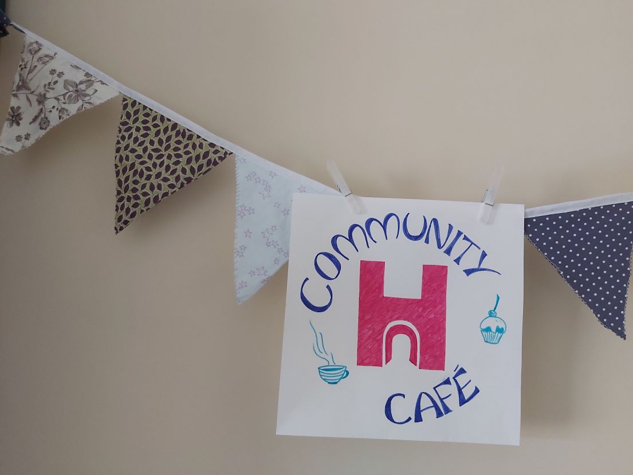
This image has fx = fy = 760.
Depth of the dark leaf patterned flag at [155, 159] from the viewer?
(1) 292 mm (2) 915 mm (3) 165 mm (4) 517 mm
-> 2
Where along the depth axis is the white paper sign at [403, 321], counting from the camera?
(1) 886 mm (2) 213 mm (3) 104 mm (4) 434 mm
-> 1
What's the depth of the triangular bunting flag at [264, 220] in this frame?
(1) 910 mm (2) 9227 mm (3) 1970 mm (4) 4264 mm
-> 1
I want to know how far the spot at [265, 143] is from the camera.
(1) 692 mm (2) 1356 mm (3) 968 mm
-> 3
